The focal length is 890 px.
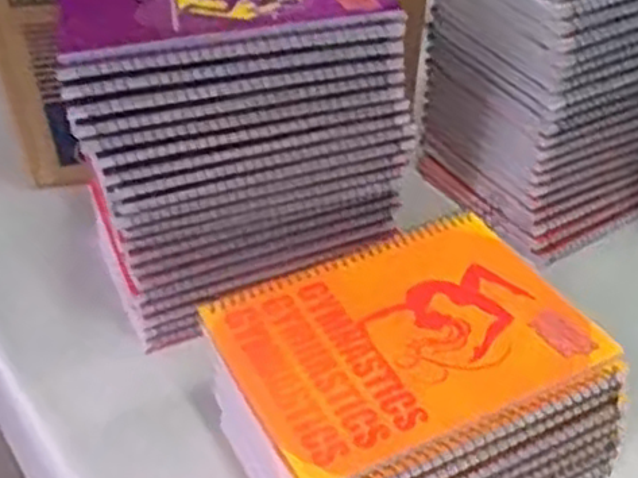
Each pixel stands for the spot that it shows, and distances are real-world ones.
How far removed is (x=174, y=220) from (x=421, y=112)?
27.2 centimetres

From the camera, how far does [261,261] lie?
62.4cm

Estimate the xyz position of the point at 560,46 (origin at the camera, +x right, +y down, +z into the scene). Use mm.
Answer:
(157, -125, 575)

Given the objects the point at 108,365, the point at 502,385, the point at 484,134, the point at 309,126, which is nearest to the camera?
the point at 502,385

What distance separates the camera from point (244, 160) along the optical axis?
0.555 meters

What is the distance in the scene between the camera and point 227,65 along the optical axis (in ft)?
1.676

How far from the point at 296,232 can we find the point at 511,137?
0.587ft

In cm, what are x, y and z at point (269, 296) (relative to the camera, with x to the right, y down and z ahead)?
(-3.0, 3.4, 53.7)

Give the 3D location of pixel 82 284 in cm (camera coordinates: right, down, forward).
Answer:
(-17.9, 3.4, 68.3)

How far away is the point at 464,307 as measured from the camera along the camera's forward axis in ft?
1.732

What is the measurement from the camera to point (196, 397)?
58.5 centimetres

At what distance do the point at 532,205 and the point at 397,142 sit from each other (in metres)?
0.140

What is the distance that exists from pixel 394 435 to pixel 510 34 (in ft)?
0.990

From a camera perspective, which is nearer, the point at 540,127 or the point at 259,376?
the point at 259,376

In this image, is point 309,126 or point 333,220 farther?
point 333,220

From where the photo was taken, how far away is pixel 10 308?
2.283 ft

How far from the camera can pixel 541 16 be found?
0.574 m

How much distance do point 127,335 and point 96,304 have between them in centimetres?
4.8

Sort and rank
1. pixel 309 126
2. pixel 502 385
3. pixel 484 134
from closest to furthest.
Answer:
pixel 502 385
pixel 309 126
pixel 484 134

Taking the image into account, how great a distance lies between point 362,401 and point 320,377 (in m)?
0.028

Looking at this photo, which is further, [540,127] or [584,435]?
[540,127]

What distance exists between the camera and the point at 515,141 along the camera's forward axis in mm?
653

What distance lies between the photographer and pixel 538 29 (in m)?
0.582
